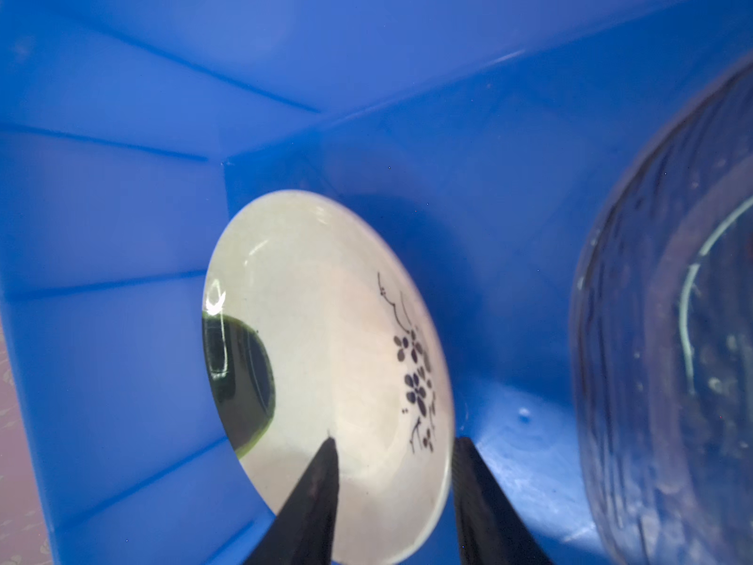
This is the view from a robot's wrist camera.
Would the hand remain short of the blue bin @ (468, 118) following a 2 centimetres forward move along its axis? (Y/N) Y
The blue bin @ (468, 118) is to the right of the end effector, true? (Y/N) Y
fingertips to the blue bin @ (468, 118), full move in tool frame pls right: 2.6 centimetres / up: 8.3 centimetres / forward: 5.3 centimetres
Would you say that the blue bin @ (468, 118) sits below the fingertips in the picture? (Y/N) N
